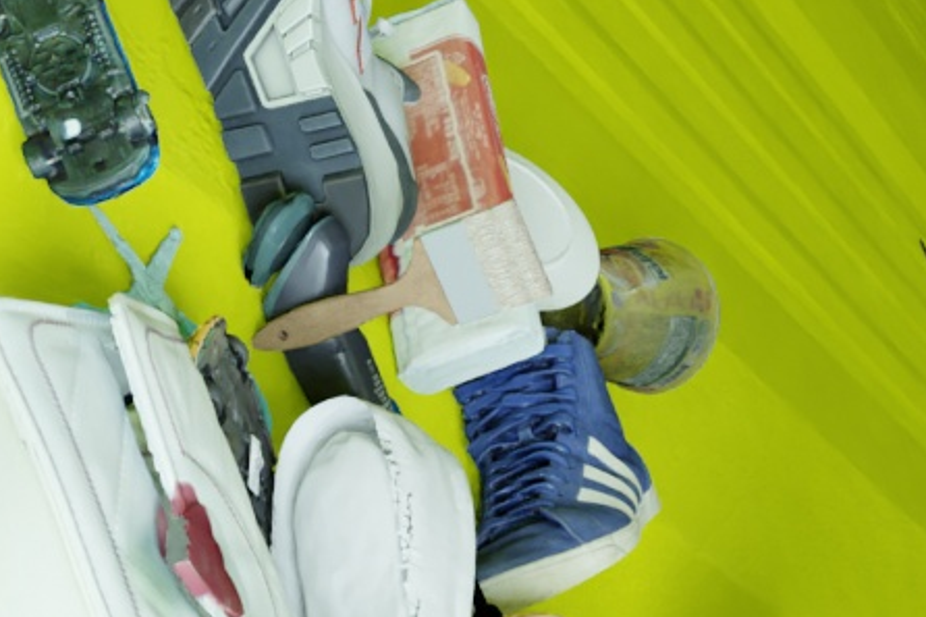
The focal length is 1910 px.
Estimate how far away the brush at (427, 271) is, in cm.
83.8
